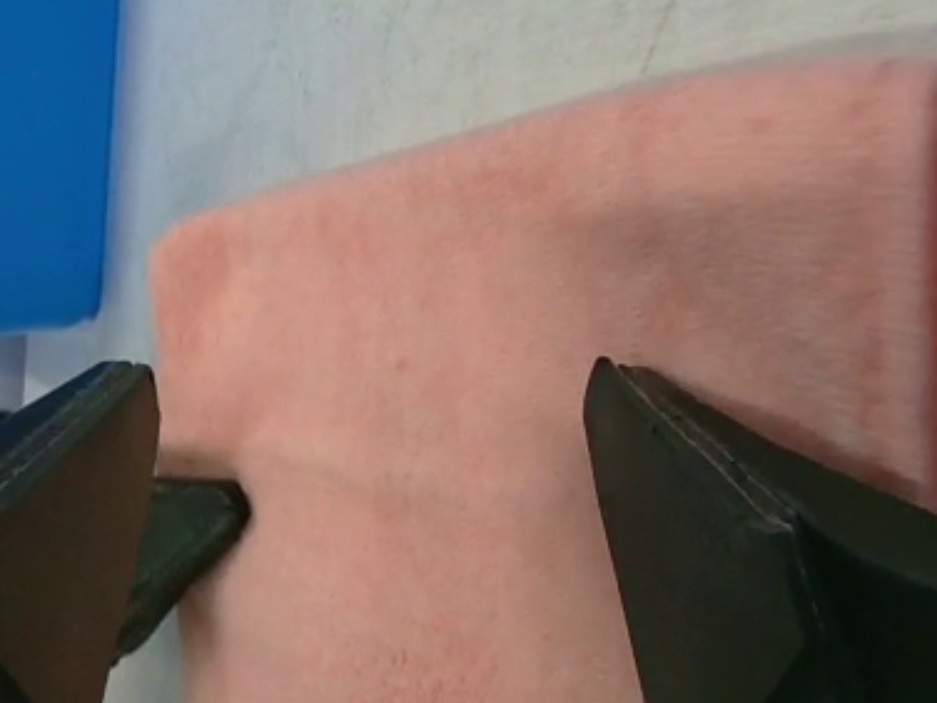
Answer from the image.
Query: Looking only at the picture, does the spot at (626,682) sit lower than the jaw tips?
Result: yes
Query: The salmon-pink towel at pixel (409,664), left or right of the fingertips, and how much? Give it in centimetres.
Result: right by 1
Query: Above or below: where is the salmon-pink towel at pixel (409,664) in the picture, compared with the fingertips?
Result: below
